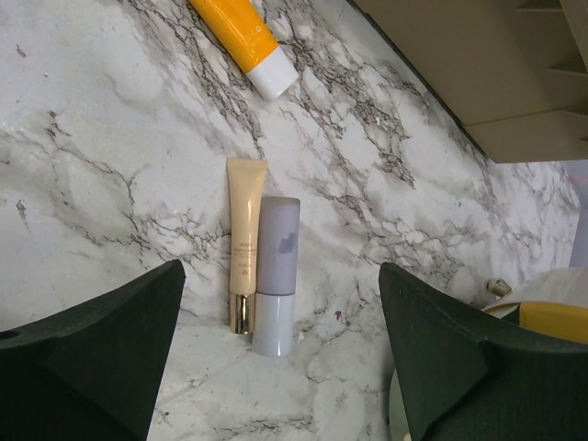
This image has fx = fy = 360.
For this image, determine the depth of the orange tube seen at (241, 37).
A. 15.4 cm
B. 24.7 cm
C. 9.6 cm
B.

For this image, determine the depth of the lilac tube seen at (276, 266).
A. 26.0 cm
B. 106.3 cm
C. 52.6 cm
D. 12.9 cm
A.

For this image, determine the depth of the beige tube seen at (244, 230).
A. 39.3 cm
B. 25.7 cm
B.

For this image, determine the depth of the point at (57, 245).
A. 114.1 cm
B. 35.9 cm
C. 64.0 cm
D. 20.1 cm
D.

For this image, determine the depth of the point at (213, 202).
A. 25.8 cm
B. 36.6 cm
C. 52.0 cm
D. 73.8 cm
A.

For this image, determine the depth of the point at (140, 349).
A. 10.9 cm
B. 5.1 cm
A.

